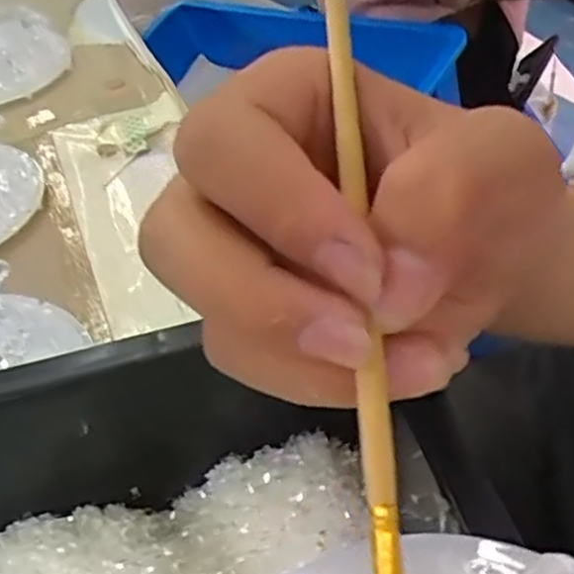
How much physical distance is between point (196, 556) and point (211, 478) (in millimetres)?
28

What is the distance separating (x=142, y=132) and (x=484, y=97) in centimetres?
47.0

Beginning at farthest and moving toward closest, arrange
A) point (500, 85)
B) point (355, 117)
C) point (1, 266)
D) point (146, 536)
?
1. point (500, 85)
2. point (1, 266)
3. point (146, 536)
4. point (355, 117)

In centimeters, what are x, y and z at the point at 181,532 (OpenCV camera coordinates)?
(-3.8, 8.9, 25.9)

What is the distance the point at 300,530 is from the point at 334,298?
0.429ft

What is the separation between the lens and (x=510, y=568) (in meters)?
0.16

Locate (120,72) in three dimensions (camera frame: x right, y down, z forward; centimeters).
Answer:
(-12.4, -16.0, 55.2)

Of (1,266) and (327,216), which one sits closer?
(327,216)

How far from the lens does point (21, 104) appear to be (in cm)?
53.3

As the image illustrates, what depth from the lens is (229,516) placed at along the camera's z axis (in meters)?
0.26

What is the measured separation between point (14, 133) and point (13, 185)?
8.3 centimetres

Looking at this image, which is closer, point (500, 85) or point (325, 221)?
point (325, 221)

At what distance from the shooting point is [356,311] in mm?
142

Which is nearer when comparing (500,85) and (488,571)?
(488,571)

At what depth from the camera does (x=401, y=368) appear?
6.17 inches

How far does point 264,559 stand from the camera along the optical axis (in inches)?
9.62

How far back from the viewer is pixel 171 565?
0.797 feet

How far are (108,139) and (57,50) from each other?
156 millimetres

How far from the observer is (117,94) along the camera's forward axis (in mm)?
541

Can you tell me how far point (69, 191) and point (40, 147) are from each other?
4.8cm

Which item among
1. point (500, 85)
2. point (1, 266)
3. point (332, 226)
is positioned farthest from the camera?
point (500, 85)

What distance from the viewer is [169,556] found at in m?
0.25

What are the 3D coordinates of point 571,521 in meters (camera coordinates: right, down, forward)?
(0.151, 0.124, 0.371)
